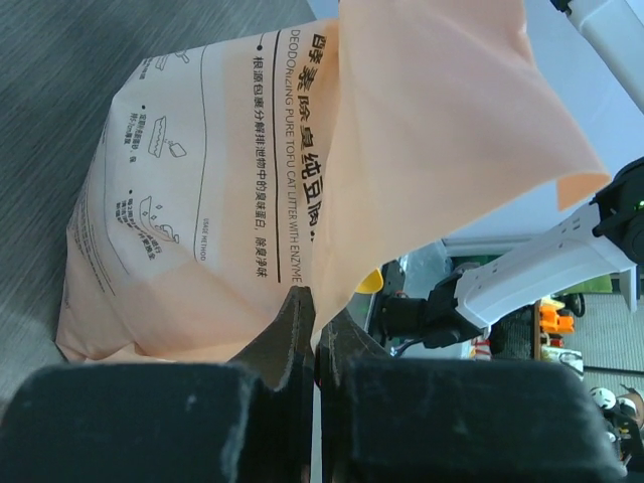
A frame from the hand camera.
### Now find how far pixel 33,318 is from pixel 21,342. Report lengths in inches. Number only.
0.6

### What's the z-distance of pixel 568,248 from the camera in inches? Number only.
15.5

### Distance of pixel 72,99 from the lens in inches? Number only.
10.1

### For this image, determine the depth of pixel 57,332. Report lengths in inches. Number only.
9.4

